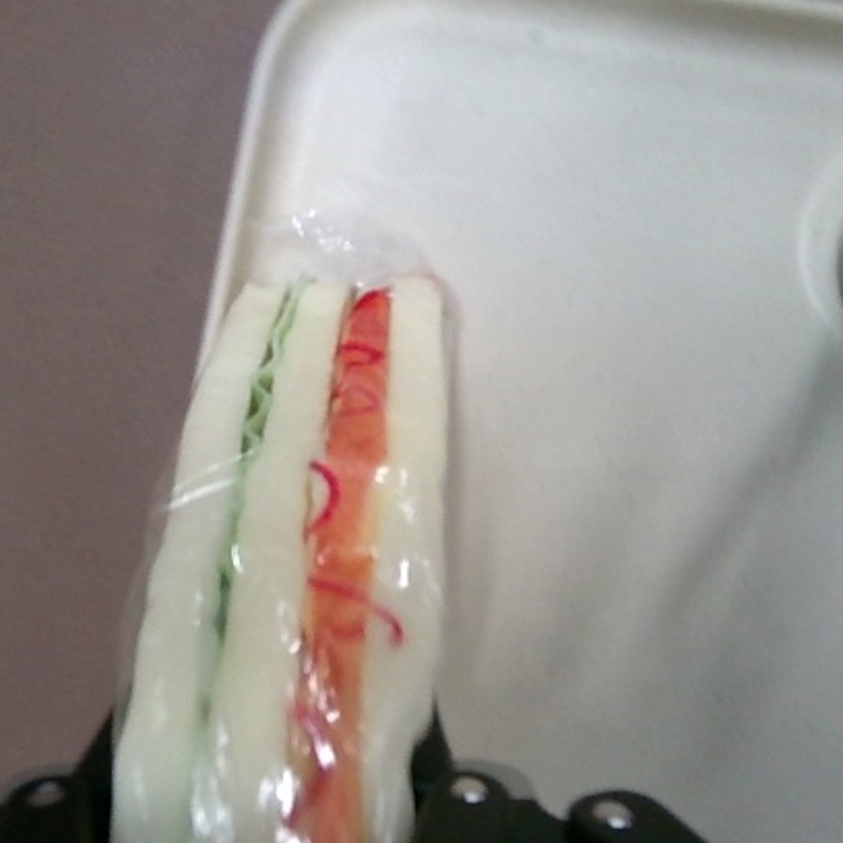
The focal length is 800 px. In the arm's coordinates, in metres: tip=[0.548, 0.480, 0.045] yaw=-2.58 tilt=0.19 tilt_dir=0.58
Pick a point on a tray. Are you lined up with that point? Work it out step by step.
Tray: pixel (707, 492)
Spot straight below the gripper: (283, 714)
Offset right in the image ≈ 0.088 m
Offset up in the image ≈ 0.037 m
Image right, in the arm's axes = (cos(yaw), sin(yaw)) = (cos(-2.58), sin(-2.58)) = (-0.846, -0.533)
Image up, in the arm's axes = (-sin(yaw), cos(yaw)) = (0.533, -0.846)
Move = offset right * image right + offset up * image up = 0.088 * (-0.846, -0.533) + 0.037 * (0.533, -0.846) = (-0.055, -0.078) m
Goal = tip + move = (0.548, 0.480) + (-0.055, -0.078) = (0.493, 0.402) m
Distance to move = sqrt((-0.055)^2 + (-0.078)^2) = 0.095 m
Lined up (within 0.02 m)? 0.095 >= 0.02, so no
